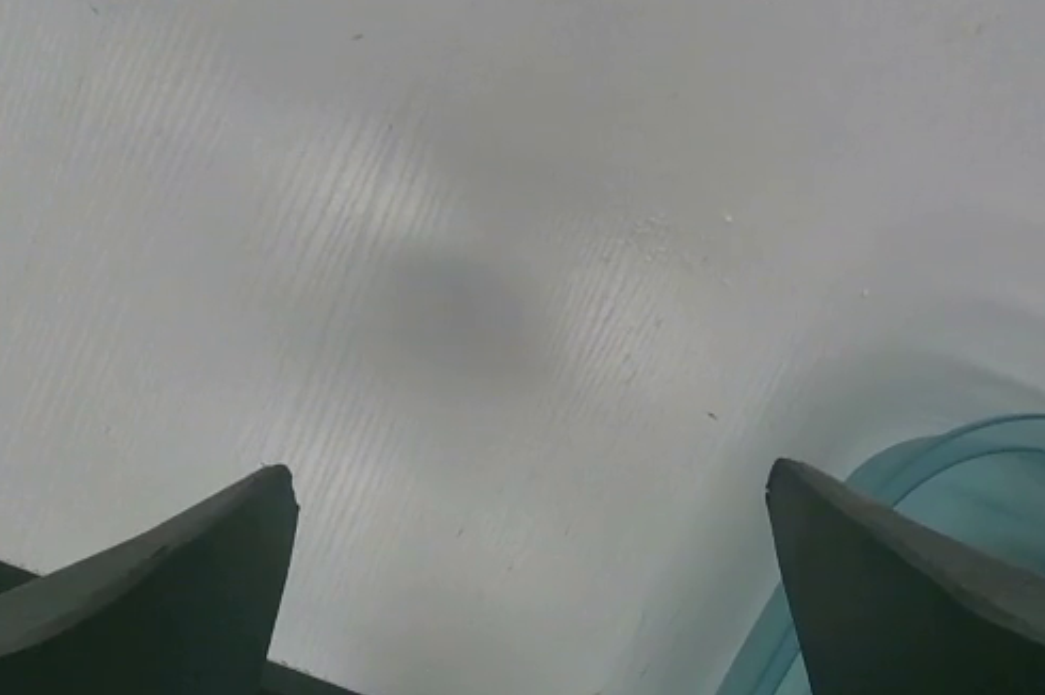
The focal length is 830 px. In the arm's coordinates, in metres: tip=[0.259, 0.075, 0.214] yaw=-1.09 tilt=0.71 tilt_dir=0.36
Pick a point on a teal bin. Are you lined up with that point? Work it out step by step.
Teal bin: pixel (1005, 506)
Where the gripper would land if lowered vertically: (487, 329)
Offset right in the picture ≈ 0.237 m
Offset up in the picture ≈ -0.084 m
Picture right, in the arm's axes = (cos(yaw), sin(yaw)) = (cos(-1.09), sin(-1.09)) = (0.462, -0.887)
Picture up, in the arm's axes = (-sin(yaw), cos(yaw)) = (0.887, 0.462)
Move = offset right × picture right + offset up × picture up = 0.237 × (0.462, -0.887) + (-0.084) × (0.887, 0.462) = (0.035, -0.249) m
Target = tip + move = (0.259, 0.075) + (0.035, -0.249) = (0.294, -0.174) m
Distance to move = √(0.035² + (-0.249)²) = 0.251 m
Lined up (within 0.02 m)? 0.251 ≥ 0.02, so no
